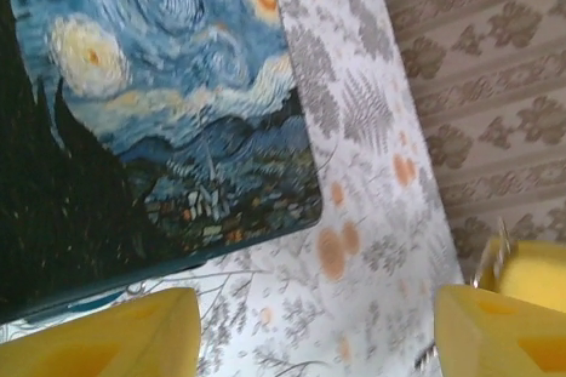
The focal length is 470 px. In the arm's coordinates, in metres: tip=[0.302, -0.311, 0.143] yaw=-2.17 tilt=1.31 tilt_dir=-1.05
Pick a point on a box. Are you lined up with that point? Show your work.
Box: at (101, 85)
Going straight down, the gripper lands at: (140, 337)
Gap right in the picture ≈ -0.031 m
Gap up in the picture ≈ 0.058 m
Picture right, in the arm's axes = (cos(yaw), sin(yaw)) = (cos(-2.17), sin(-2.17)) = (-0.564, -0.826)
Picture up, in the arm's axes = (-sin(yaw), cos(yaw)) = (0.826, -0.564)
Move = gap right × picture right + gap up × picture up = -0.031 × (-0.564, -0.826) + 0.058 × (0.826, -0.564) = (0.065, -0.007) m
Goal = tip + move = (0.302, -0.311) + (0.065, -0.007) = (0.367, -0.318) m
Distance to move = √(0.065² + (-0.007)²) = 0.065 m
Lined up (within 0.02 m)? 0.065 ≥ 0.02, so no
